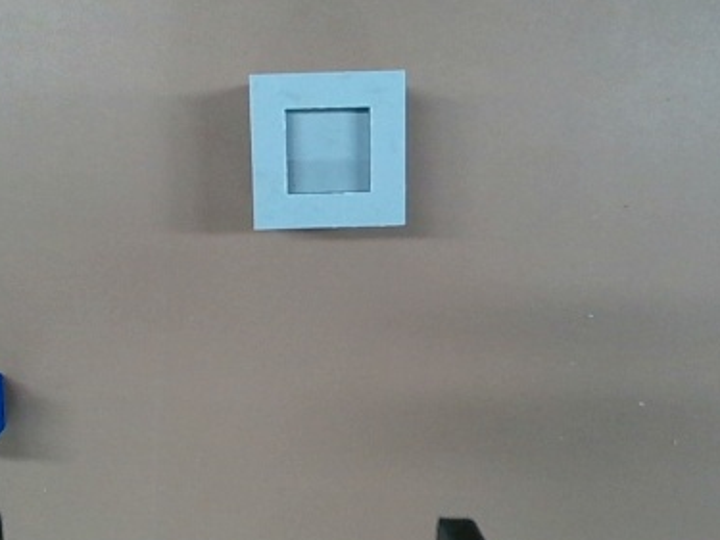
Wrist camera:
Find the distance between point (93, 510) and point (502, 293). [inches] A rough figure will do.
13 inches
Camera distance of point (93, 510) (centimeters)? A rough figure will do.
54 centimeters
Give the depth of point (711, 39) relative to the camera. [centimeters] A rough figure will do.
52 centimeters
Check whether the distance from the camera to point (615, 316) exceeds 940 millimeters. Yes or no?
no
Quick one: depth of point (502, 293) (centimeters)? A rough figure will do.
54 centimeters
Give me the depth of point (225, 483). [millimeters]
547 millimeters
